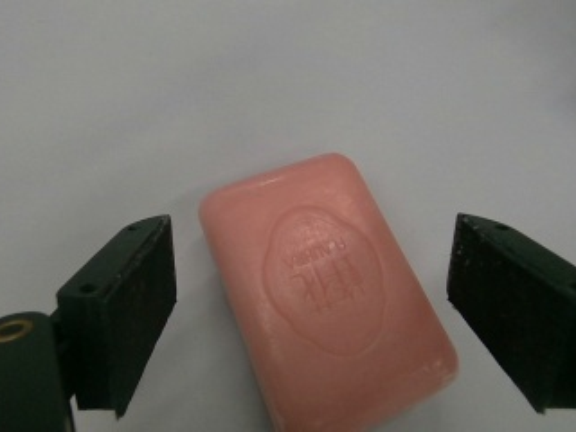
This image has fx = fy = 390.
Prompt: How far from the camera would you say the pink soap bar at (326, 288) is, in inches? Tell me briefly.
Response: The pink soap bar at (326, 288) appears at a camera distance of 4.2 inches.

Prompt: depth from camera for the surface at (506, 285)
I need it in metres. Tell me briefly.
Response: The camera is separated from the surface at (506, 285) by 0.080 metres.

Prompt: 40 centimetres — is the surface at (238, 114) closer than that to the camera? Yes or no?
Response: Yes.

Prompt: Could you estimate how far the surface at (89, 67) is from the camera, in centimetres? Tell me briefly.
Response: Along the camera's viewing axis, the surface at (89, 67) is 16.3 centimetres out.

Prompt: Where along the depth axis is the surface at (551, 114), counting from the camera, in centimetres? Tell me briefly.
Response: Seen from the camera, the surface at (551, 114) lies at a depth of 17.3 centimetres.

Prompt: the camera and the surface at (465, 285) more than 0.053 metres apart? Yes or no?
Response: Yes.

